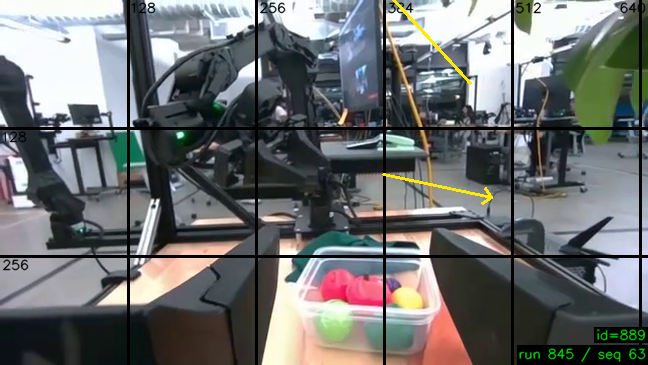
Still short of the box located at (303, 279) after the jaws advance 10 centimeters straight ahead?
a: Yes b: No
a
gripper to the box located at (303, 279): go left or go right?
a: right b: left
b
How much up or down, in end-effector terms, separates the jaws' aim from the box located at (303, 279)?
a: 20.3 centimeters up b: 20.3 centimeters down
b
